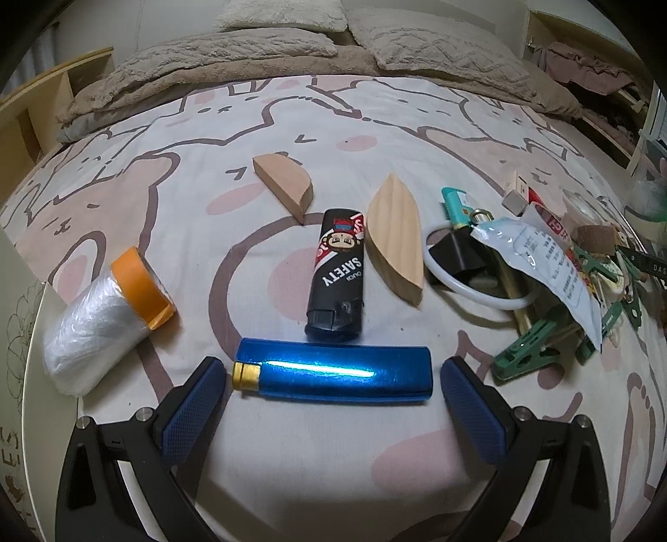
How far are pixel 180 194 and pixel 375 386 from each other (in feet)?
0.702

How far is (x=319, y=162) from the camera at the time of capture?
0.205 m

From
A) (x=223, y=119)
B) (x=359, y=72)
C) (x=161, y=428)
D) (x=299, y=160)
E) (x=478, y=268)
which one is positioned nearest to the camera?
(x=161, y=428)

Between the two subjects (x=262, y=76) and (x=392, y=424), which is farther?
(x=262, y=76)

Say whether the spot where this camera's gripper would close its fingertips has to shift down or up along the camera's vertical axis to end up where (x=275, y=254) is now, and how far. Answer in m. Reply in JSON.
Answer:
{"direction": "up", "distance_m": 0.053}

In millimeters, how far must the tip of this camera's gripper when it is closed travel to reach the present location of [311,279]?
40

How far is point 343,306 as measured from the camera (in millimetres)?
113

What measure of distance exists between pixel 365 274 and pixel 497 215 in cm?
13.6

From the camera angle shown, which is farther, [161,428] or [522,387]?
[522,387]

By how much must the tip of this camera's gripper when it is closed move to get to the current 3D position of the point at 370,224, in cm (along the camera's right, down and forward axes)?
(2.2, -6.8, 0.6)

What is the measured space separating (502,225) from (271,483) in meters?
0.166

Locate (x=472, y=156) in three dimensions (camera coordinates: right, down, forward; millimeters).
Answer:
(163, -148, 235)

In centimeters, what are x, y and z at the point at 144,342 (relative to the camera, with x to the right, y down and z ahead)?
(-9.9, 3.0, 10.7)

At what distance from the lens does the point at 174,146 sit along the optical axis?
0.825 ft

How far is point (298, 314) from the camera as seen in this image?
12.2 centimetres

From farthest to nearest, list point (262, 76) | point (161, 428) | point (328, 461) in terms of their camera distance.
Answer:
point (262, 76) > point (328, 461) > point (161, 428)

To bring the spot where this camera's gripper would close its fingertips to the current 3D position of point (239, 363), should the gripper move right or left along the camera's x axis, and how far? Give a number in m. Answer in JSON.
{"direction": "left", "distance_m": 0.037}

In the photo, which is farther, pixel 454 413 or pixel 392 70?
pixel 392 70

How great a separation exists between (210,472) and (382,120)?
0.364 meters

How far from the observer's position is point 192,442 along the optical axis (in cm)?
6.8

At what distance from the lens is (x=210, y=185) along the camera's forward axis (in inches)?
7.60

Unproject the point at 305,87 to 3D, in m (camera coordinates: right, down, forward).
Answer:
(-0.045, -0.356, 0.357)

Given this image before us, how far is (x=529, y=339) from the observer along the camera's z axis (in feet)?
0.315

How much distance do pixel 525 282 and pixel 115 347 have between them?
0.217m

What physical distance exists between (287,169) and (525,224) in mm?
170

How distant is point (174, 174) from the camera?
0.211 metres

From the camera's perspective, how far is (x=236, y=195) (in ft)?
0.593
